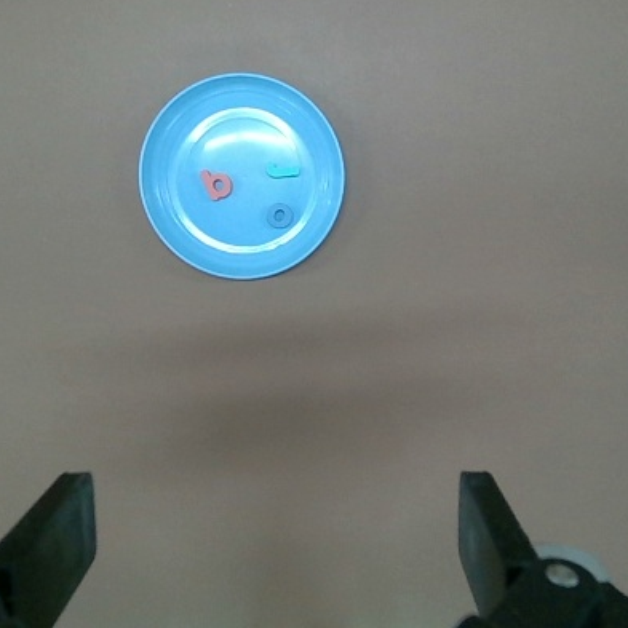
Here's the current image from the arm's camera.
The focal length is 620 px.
The blue plate near <240, 160> measures eight inches across.
